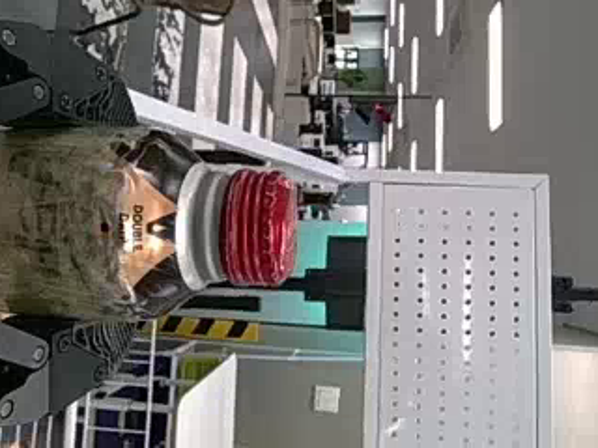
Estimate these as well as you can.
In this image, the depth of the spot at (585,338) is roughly 2.11 meters.
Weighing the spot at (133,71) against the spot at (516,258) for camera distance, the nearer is the spot at (516,258).
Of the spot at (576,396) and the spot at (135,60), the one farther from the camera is the spot at (135,60).
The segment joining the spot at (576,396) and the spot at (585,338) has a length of 0.35 meters.
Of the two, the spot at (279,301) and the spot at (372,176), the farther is the spot at (279,301).
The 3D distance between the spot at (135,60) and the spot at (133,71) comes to 0.07 meters.
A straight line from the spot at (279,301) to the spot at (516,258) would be 1.77 meters long.
